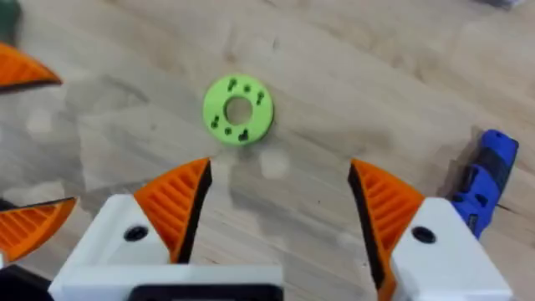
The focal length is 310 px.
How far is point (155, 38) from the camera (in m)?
0.40
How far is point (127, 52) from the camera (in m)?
0.40
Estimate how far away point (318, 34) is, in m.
0.40
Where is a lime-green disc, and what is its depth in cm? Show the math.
Location: (236, 84)
Edges: (238, 74), (238, 145)
Apparent size = 145 - 74 = 71 px
Real size ~ 8.9 cm
Depth = focal length * real size / apparent size = 310 * 8.9 / 71 = 38.9 cm
